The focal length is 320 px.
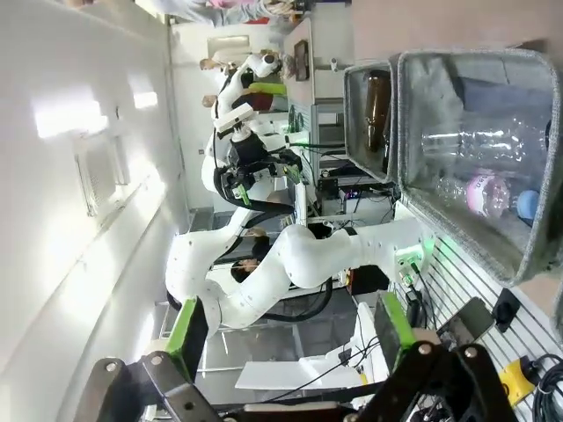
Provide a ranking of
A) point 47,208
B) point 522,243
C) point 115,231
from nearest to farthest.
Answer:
1. point 522,243
2. point 47,208
3. point 115,231

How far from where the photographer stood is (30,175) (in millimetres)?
1545

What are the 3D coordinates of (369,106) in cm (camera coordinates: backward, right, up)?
(-67.3, 20.0, 24.9)

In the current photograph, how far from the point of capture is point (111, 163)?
2724 millimetres

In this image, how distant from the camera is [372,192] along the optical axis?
2296mm

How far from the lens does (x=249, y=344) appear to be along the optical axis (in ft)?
11.060

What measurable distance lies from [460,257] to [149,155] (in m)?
3.824

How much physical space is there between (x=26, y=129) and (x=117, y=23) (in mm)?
2026

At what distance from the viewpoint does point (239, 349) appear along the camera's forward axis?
131.38 inches

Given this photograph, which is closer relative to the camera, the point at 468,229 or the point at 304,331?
the point at 468,229

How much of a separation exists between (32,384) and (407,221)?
2092 millimetres

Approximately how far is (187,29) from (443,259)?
5.427 meters

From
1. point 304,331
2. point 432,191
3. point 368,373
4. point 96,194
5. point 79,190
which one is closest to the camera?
point 432,191

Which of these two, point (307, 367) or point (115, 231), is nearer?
point (307, 367)

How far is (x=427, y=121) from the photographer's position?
1.468 ft

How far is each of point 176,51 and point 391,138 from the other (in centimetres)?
531.4

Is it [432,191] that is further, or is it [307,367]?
[307,367]

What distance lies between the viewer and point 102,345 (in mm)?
2151

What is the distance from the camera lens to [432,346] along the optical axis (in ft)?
0.297

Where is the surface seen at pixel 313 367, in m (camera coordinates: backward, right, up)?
(-1.067, 0.116, -0.552)

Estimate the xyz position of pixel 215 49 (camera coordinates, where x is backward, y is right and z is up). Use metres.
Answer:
(-4.698, -1.103, 2.766)

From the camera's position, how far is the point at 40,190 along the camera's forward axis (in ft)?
5.403

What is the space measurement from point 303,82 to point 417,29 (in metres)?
1.749
